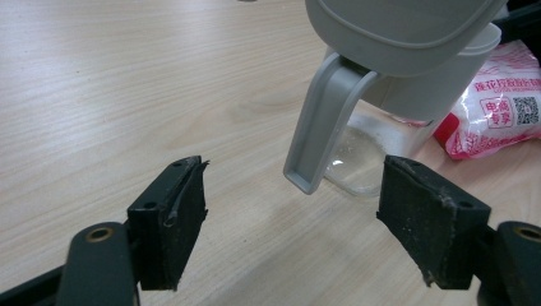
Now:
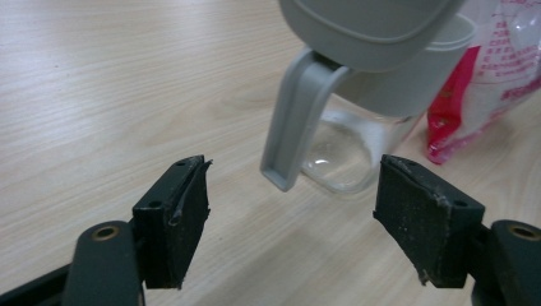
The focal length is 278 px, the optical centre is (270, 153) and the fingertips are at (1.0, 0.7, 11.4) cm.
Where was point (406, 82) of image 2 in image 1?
[433, 86]
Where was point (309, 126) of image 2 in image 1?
[337, 130]
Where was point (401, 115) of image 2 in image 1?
[424, 119]
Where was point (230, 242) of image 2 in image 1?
[254, 245]
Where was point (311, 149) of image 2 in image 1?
[335, 152]
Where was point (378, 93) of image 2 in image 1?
[403, 97]
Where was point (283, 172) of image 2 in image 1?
[307, 175]
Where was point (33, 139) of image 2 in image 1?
[60, 142]
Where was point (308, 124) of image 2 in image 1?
[336, 127]
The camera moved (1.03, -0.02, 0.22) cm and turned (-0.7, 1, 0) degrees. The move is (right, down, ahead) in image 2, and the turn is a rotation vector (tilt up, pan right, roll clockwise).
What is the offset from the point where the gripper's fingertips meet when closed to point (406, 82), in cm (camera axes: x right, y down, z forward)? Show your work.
In image 1: (433, 86)
Lens distortion: small
Without the rotation = (433, 86) rotated by (0.7, -1, 0) degrees = (427, 83)
Shift in x = 427 - 406 = 21 px
Pixels from centre = 427 - 270 = 157 px
Depth = (focal length × move right - pixels from centre × move ahead) / shift = (278 × 1.03 - 157 × 0.22) / 21 = (286.34 - 34.54) / 21 = 251.8 / 21 = 12.0 cm
Right of the camera = (x - centre x) × depth / focal length = (406 - 270) × 12.0 / 278 = 5.9 cm
Down from the camera = (y - centre y) × depth / focal length = (82 - 153) × 12.0 / 278 = -3.1 cm
Offset = (right, down, depth) - fingertips = (5.9, -3.1, 12.0) - (1.0, 0.7, 11.4) = (4.9, -3.8, 0.6) cm
If I closed now, would that point be between the fingertips? no
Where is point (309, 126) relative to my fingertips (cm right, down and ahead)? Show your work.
In image 1: (337, 130)
Lens distortion: small
Without the rotation = (337, 130) rotated by (0.7, -1, 0) degrees = (332, 127)
Shift in x = 332 - 309 = 23 px
Pixels from centre = 332 - 270 = 62 px
Depth = (focal length × move right - pixels from centre × move ahead) / shift = (278 × 1.03 - 62 × 0.22) / 23 = (286.34 - 13.64) / 23 = 272.7 / 23 = 11.9 cm
Right of the camera = (x - centre x) × depth / focal length = (309 - 270) × 11.9 / 278 = 1.7 cm
Down from the camera = (y - centre y) × depth / focal length = (126 - 153) × 11.9 / 278 = -1.2 cm
Offset = (right, down, depth) - fingertips = (1.7, -1.2, 11.9) - (1.0, 0.7, 11.4) = (0.7, -1.9, 0.5) cm
If I closed now, would that point be between the fingertips? maybe
